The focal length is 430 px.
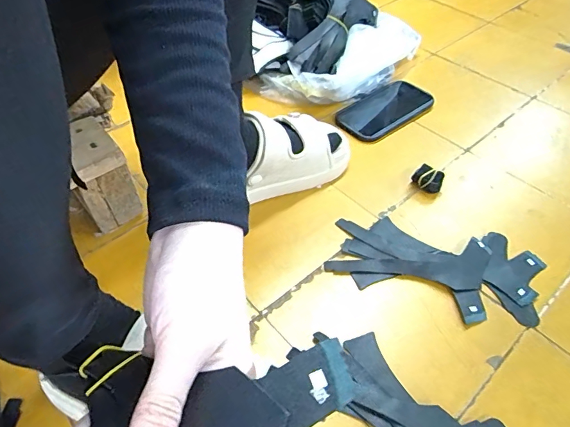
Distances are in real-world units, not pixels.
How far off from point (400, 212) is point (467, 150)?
16.7 cm

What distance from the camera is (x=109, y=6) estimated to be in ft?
0.821

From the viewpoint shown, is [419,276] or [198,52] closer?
[198,52]

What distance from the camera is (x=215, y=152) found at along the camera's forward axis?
0.757 ft

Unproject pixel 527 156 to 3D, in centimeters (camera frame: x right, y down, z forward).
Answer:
(35.0, -8.3, 62.0)

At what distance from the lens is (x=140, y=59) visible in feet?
0.809

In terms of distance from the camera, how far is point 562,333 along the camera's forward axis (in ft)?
1.447

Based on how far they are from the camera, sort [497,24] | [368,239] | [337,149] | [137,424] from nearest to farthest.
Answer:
[137,424] < [368,239] < [337,149] < [497,24]

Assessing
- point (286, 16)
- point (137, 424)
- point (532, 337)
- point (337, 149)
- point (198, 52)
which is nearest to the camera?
point (137, 424)

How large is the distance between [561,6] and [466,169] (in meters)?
0.562

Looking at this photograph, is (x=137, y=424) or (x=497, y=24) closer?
(x=137, y=424)

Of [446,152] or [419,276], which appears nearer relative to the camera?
[419,276]

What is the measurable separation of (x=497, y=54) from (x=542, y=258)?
473 mm

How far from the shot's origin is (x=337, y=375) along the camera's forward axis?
18.2 centimetres

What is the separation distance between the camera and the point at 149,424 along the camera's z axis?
0.579 ft

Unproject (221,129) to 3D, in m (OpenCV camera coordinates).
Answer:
(-0.035, -0.046, 0.234)

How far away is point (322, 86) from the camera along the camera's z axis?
25.21 inches

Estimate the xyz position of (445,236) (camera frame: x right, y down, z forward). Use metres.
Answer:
(0.196, 0.028, 0.525)

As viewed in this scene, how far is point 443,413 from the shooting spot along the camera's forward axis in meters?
0.389

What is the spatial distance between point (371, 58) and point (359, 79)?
0.174 feet

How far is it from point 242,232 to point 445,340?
309 mm

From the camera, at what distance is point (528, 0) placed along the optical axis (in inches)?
36.00

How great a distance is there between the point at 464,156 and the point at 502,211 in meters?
0.111
